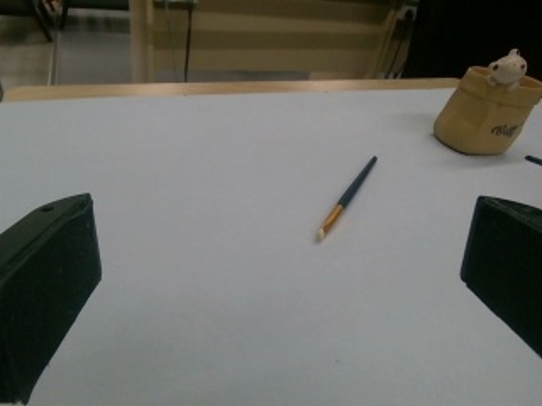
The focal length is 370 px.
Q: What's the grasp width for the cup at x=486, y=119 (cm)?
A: approx. 7.8 cm
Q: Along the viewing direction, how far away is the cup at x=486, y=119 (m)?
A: approx. 0.373 m
